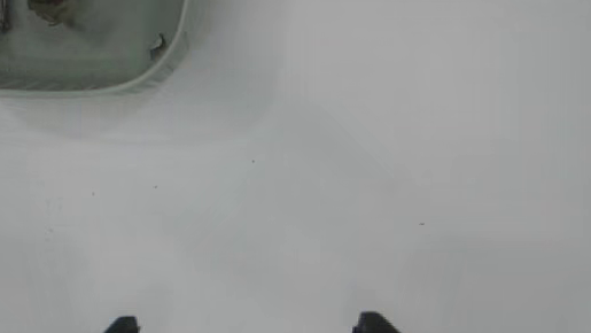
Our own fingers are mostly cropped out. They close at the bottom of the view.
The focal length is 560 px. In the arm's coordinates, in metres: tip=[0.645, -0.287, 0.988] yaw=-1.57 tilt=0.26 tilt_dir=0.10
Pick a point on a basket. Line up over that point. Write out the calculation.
Basket: at (133, 1)
Going straight down, the gripper lands at: (246, 201)
Gap right in the picture ~ -0.060 m
Gap up in the picture ~ 0.106 m
Picture right, in the arm's axes = (cos(yaw), sin(yaw)) = (cos(-1.57), sin(-1.57)) = (0.001, -1.000)
Picture up, in the arm's axes = (-sin(yaw), cos(yaw)) = (1.000, 0.001)
Move = gap right * picture right + gap up * picture up = -0.060 * (0.001, -1.000) + 0.106 * (1.000, 0.001) = (0.106, 0.060) m
Goal = tip + move = (0.645, -0.287) + (0.106, 0.060) = (0.751, -0.227) m
Length of the move = sqrt(0.106**2 + 0.060**2) = 0.122 m
Lined up to begin with (within 0.02 m)? 0.122 >= 0.02, so no
